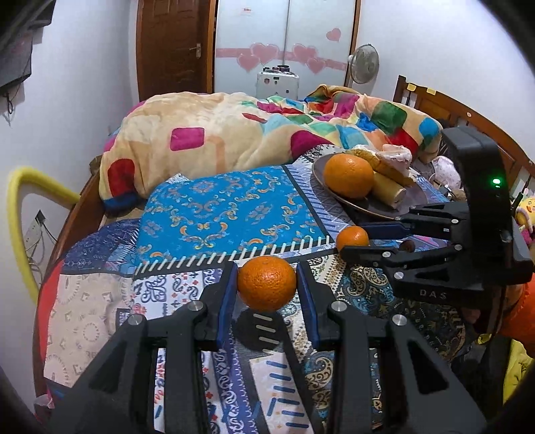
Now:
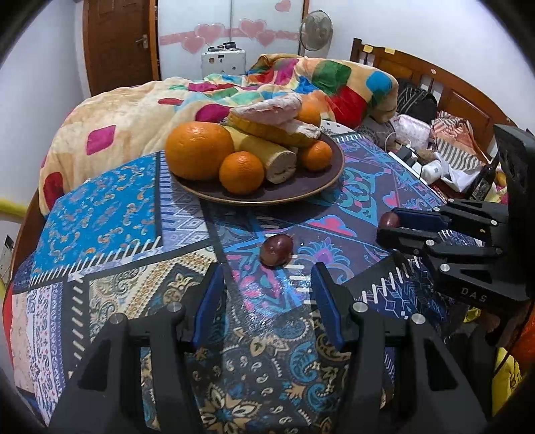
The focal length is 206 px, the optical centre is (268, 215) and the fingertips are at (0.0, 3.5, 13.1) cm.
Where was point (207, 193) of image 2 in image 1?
[365, 208]
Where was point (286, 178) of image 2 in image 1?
[398, 206]
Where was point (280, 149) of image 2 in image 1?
[399, 186]
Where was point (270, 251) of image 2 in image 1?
[406, 249]
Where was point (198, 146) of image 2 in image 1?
[362, 174]
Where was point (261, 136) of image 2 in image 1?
[386, 175]
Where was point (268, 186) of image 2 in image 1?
[392, 210]
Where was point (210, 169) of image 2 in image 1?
[365, 192]
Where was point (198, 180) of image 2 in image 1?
[354, 198]
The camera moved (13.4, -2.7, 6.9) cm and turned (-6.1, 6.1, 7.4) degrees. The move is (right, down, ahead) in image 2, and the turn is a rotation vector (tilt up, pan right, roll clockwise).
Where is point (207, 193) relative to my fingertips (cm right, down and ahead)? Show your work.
Same point in image 1: (365, 208)
Lens distortion: too large to triangulate
Estimated depth ≈ 16.9 cm
Right of the camera ≈ -5.2 cm
Down from the camera ≈ -1.9 cm
Offset = (right, down, depth) − fingertips = (-5.2, -1.9, 16.9) − (0.0, 3.5, 13.1) = (-5.2, -5.4, 3.8) cm
Between the fingers? no
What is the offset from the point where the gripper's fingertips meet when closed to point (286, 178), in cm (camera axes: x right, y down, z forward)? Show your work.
Same point in image 1: (398, 206)
Lens distortion: too large to triangulate
Estimated depth ≈ 19.4 cm
Right of the camera = (x − centre x) × depth / focal length = (286 − 268) × 19.4 / 206 = 1.7 cm
Down from the camera = (y − centre y) × depth / focal length = (178 − 215) × 19.4 / 206 = -3.5 cm
Offset = (right, down, depth) − fingertips = (1.7, -3.5, 19.4) − (0.0, 3.5, 13.1) = (1.7, -7.0, 6.3) cm
Between the fingers? no
